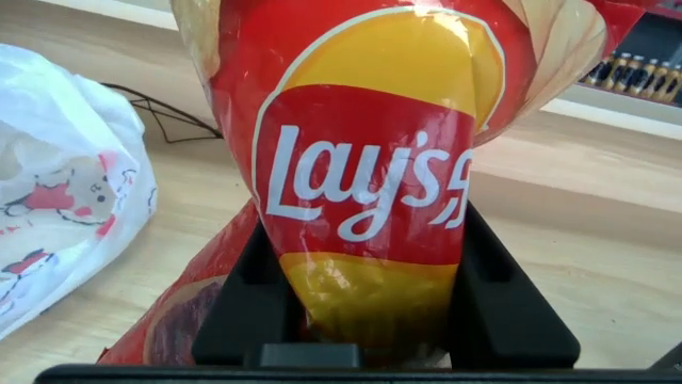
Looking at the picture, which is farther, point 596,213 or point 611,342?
point 596,213

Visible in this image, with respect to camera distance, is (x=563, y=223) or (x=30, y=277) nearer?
(x=30, y=277)

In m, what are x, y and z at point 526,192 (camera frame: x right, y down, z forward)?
(0.316, -0.002, 0.583)

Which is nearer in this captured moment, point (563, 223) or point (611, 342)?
point (611, 342)

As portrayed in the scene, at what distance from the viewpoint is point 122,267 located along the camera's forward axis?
318 millimetres

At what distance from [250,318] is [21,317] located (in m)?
0.268

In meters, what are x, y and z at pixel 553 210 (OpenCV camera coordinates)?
(0.344, 0.027, 0.555)

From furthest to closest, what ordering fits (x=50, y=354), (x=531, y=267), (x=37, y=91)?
(x=531, y=267)
(x=37, y=91)
(x=50, y=354)

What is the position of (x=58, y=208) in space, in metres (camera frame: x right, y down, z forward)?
(-0.289, 0.015, 0.359)

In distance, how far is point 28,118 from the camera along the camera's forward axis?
0.342 m

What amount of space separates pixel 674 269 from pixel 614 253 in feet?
0.280

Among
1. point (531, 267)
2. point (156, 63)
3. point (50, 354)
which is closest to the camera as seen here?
point (50, 354)

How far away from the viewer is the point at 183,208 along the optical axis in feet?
1.306

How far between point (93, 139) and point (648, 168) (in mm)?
800

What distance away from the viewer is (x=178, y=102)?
0.565m

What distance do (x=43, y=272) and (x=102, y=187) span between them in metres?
0.151

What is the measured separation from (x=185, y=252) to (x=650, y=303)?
0.544m

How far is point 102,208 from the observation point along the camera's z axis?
0.371 m

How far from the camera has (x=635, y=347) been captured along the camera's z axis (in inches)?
14.35

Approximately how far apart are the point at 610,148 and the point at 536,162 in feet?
0.367

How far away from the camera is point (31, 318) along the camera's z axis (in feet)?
0.811

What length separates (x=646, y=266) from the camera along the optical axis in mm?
483

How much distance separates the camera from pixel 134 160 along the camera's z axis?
1.125ft
